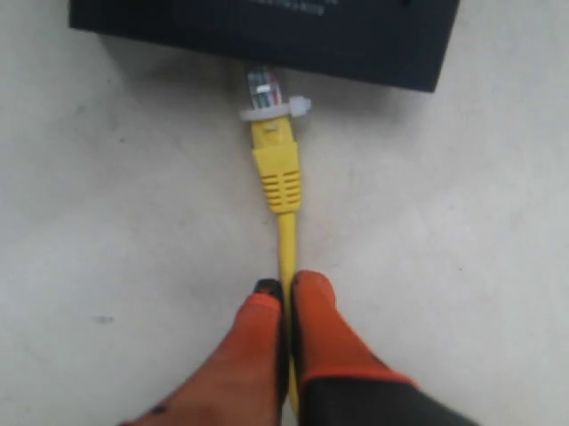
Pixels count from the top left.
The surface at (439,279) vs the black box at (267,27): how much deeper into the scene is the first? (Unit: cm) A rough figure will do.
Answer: 6
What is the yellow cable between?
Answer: The two gripper fingers
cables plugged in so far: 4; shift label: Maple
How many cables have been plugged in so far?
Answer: 4 cables
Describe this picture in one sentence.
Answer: A gripper with orange-red fingers holds a yellow network cable whose clear plug, with a white tie around it, is at the edge of a black box on a pale surface.
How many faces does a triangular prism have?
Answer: Five
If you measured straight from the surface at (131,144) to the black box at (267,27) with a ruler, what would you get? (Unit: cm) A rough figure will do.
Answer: 5
